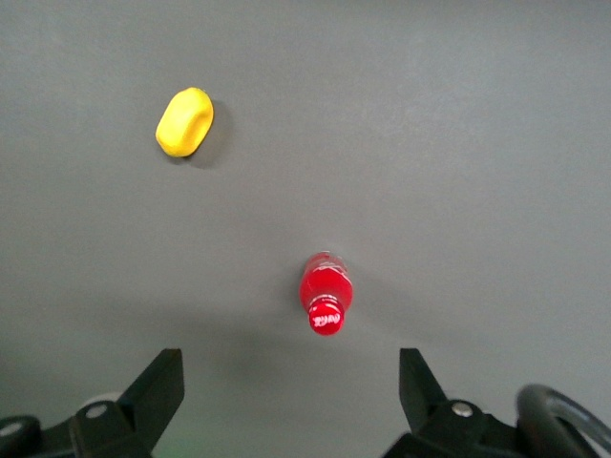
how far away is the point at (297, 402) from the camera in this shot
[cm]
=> The estimated depth of the point at (297, 402) from the camera is 47.6 centimetres.
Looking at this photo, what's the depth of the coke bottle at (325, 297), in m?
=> Looking through the camera, the coke bottle at (325, 297) is about 0.284 metres away.
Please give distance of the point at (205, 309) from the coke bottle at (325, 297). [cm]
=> The real-world distance between the point at (205, 309) and the coke bottle at (325, 297) is approximately 24.0 centimetres.
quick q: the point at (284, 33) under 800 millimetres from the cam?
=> Yes
